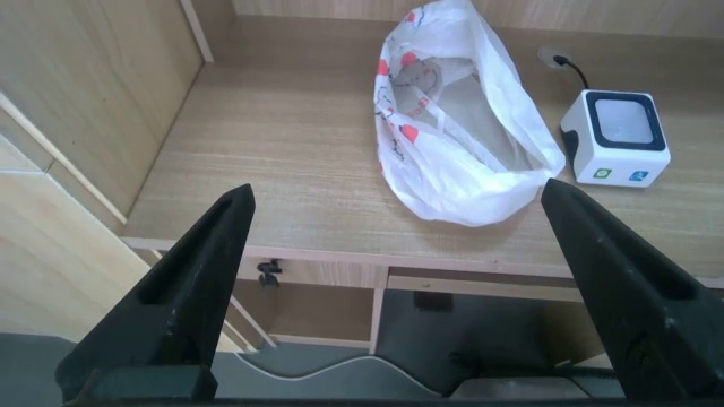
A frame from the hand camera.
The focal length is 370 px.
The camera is 38.6 cm above the table.
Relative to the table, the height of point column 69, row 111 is 13.2 cm.
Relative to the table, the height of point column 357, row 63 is 0.0 cm.
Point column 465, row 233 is 0.0 cm above the table.
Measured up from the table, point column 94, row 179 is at 6.7 cm.
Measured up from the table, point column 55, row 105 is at 14.6 cm.
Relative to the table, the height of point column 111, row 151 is 6.7 cm.
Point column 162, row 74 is 5.7 cm above the table.
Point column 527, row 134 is 4.8 cm above the table.
